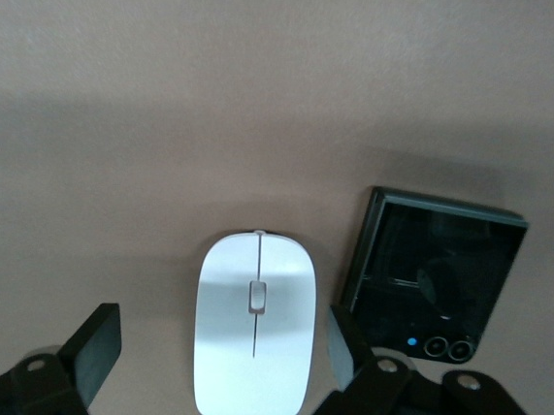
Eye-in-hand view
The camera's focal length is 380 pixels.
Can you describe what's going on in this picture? A white computer mouse lies on a plain greyish-beige surface, with a dark, glossy, boxy object to its right that has a small blue light and two round features. Two black gripper fingers reach in from the bottom of the view, and soft shadows fall across the surface.
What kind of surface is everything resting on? A plain greyish-beige surface
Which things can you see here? A white computer mouse, a dark glossy boxy object and black gripper fingers
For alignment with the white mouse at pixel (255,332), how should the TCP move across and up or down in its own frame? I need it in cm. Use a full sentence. Centering the claw on the white mouse at pixel (255,332) means moving it 1.4 cm right and 0.7 cm down.
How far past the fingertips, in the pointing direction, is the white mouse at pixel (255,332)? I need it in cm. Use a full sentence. For the fingertips to be even with the white mouse at pixel (255,332), the arm must advance 1.0 cm.
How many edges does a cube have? 12 edges
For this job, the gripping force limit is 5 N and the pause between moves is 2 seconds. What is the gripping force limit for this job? 5 N
